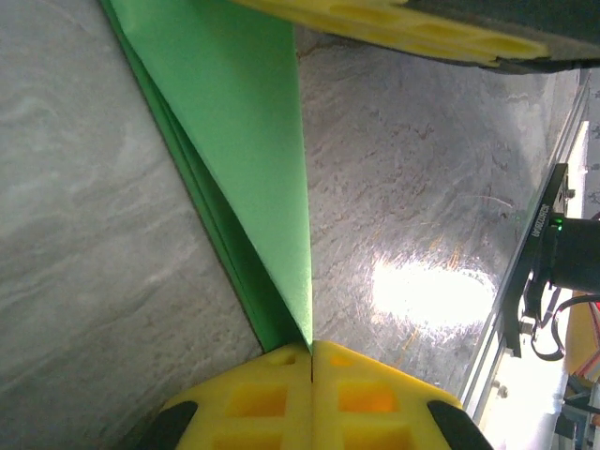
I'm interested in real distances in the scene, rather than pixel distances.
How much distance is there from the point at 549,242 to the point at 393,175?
0.25 meters

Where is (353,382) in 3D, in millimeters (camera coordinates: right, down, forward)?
(9, 30, 70)

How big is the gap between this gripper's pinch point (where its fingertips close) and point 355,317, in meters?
0.03

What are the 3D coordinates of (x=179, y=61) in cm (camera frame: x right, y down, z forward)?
(-2.2, -2.8, 6.3)

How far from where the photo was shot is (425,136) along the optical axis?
14.0 cm

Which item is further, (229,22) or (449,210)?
(449,210)

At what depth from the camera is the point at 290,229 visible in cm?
8.7

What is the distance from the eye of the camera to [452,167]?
163 millimetres

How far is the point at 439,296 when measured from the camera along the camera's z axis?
169mm

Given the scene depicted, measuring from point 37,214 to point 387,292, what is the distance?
10.8 cm

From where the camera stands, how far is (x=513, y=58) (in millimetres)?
63

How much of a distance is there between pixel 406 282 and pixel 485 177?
9.7cm

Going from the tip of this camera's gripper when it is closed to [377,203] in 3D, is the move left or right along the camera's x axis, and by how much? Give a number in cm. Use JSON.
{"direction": "right", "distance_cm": 2.2}

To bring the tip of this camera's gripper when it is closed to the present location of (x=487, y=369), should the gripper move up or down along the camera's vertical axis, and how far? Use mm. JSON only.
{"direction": "down", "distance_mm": 66}

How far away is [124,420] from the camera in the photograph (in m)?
0.06

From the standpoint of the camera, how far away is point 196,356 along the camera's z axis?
0.243 feet

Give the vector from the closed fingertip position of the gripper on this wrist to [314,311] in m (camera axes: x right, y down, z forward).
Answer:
(0.001, -0.011, 0.008)

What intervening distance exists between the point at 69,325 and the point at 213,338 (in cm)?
2.8

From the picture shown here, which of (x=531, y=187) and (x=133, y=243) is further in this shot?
(x=531, y=187)

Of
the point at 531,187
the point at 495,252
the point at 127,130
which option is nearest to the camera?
the point at 127,130

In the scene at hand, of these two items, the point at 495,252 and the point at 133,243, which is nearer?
the point at 133,243

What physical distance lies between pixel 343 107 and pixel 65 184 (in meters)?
0.07

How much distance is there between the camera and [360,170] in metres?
0.11

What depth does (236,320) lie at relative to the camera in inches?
3.19

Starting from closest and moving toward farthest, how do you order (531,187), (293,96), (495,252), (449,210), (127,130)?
(127,130)
(293,96)
(449,210)
(495,252)
(531,187)

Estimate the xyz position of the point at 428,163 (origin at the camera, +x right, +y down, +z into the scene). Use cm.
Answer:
(4.9, -2.4, 14.5)

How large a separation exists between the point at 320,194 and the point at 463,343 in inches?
6.13
